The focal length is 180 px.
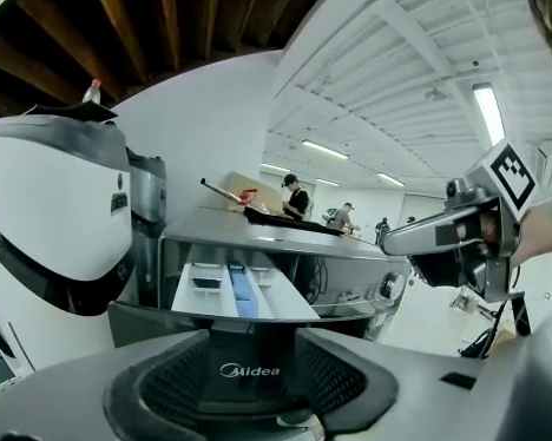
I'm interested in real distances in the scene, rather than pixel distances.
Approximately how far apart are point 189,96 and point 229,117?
391 millimetres

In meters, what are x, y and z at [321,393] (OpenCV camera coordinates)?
(0.024, 0.079, 0.060)

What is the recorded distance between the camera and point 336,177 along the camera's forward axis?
16.208 ft

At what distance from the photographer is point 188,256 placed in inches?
8.89

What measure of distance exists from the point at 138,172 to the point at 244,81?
1.283m

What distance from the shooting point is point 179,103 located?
124.7 cm

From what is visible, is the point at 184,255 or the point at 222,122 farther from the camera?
the point at 222,122

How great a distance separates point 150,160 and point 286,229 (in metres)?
0.952

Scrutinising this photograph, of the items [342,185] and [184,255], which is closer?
[184,255]

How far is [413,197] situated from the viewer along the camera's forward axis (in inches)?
189.47

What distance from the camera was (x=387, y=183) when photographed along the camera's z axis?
4889mm

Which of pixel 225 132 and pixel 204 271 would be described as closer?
pixel 204 271

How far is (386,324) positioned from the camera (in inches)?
15.96

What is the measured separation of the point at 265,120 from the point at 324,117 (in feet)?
5.362

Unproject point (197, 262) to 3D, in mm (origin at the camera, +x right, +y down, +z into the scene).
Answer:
(-112, 59, 234)

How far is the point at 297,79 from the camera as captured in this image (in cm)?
199.3

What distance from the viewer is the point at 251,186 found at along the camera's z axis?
1.598 metres

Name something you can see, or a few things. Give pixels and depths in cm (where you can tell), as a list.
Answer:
- logo [250,368]: 8.7 cm
- drawer [236,290]
